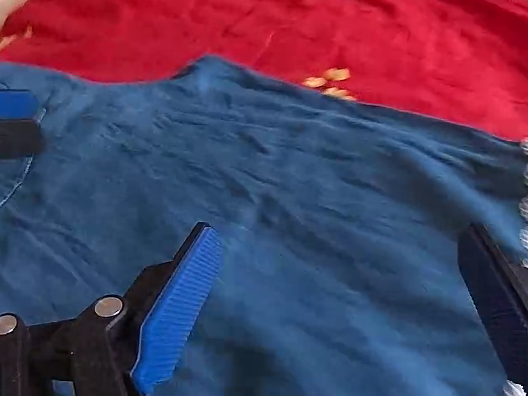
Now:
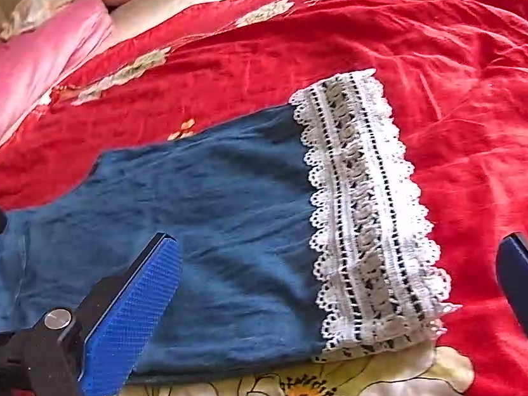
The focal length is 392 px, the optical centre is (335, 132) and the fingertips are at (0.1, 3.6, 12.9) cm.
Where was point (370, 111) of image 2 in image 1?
out of view
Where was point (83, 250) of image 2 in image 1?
[127, 202]
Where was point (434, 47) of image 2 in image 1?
out of view
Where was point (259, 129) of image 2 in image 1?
[467, 158]
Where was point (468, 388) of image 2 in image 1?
out of view
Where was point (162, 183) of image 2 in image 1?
[296, 164]
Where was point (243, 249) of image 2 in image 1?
[406, 349]
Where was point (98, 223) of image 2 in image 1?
[167, 172]
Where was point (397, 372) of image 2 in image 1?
out of view
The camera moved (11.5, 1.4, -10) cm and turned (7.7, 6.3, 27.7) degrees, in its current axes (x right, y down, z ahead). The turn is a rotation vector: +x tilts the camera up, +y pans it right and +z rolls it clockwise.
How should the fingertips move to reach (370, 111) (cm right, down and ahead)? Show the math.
In image 1: out of view, so can't triangulate
Depth by eye ≈ 27.9 cm
Right of the camera = (x − centre x) × depth ÷ focal length = (370 − 335) × 27.9 ÷ 392 = 2.5 cm
Down from the camera = (y − centre y) × depth ÷ focal length = (111 − 132) × 27.9 ÷ 392 = -1.5 cm
From the fingertips = (right, down, depth) − fingertips = (2.5, -1.5, 27.9) − (0.1, 3.6, 12.9) = (2.4, -5.1, 15.0) cm
Between the fingers? no
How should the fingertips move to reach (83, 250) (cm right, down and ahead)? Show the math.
In image 1: (127, 202)
Lens distortion: too large to triangulate
Depth by eye ≈ 26.4 cm
Right of the camera ≈ -20.9 cm
Down from the camera ≈ 9.8 cm
From the fingertips = (right, down, depth) − fingertips = (-20.9, 9.8, 26.4) − (0.1, 3.6, 12.9) = (-21.0, 6.2, 13.5) cm
Between the fingers? no
